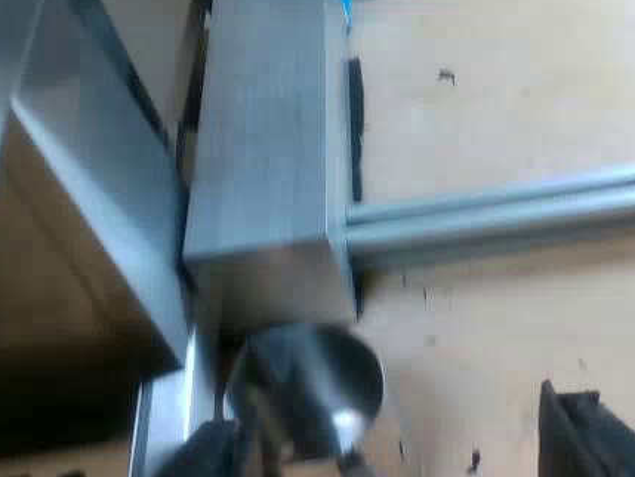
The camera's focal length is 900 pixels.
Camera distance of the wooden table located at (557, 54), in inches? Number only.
24.3

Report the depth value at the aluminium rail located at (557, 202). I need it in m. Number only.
0.495

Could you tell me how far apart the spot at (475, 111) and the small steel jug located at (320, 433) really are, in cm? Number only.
27.2

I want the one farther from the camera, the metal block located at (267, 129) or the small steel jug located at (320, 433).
metal block

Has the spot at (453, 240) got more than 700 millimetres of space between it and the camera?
No

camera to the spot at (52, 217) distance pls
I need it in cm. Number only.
37.1

